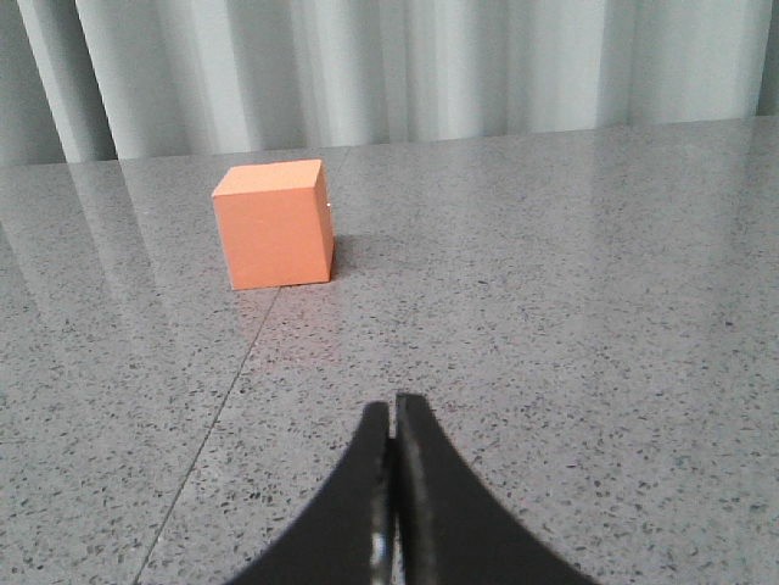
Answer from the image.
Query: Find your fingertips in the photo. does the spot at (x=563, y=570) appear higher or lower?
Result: Lower
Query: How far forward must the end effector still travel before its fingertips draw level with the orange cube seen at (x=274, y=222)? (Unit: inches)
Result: 9.7 inches
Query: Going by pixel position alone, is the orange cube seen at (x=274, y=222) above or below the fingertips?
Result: Above
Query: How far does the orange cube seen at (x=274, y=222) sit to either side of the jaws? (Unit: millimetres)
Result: Left by 71 millimetres
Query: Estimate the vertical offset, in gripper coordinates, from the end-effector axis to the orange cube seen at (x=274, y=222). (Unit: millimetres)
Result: Down by 23 millimetres
